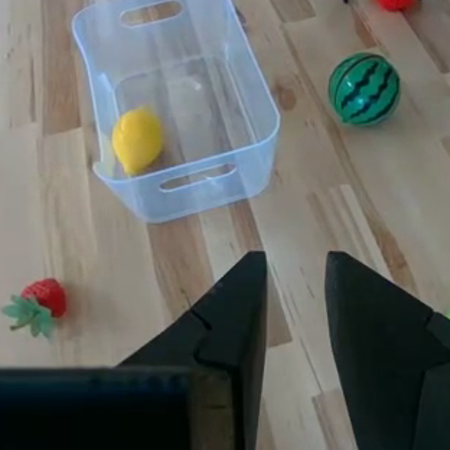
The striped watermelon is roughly 5.9 centimetres across.
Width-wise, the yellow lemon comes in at 4.4 centimetres.
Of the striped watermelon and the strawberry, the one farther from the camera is the striped watermelon.
